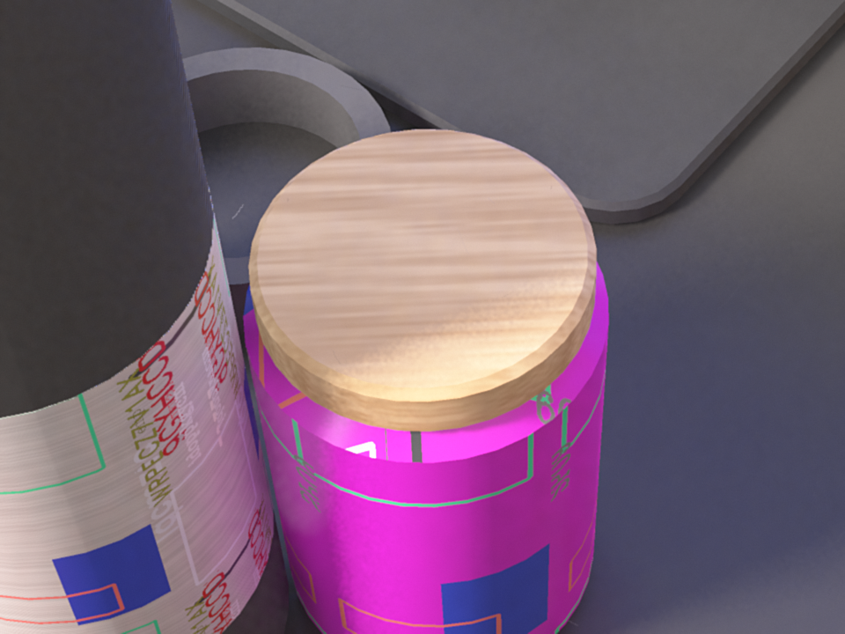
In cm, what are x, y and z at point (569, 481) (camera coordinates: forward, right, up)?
(42.5, 3.4, -3.8)

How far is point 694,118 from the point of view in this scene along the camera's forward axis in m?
0.581

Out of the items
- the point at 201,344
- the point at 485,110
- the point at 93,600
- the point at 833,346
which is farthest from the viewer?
the point at 485,110

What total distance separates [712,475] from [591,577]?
47mm

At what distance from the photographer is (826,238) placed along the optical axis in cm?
56.3

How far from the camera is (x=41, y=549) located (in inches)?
15.18

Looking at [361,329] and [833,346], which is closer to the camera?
[361,329]

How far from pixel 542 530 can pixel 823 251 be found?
0.174 meters

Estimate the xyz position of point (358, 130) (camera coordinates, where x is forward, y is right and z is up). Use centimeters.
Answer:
(56.5, -1.9, 5.7)

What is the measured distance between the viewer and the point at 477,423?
38.8 cm

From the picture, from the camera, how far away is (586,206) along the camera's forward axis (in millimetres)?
564

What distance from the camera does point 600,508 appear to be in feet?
1.672

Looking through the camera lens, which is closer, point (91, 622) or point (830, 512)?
point (91, 622)

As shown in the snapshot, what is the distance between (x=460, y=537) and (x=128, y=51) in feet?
0.510

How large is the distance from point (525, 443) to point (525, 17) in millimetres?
250

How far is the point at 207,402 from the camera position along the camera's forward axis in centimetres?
38.7

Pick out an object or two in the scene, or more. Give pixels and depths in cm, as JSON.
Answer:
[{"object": "jar", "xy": [430, 385], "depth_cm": 37.8}]

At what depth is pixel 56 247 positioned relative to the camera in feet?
1.044
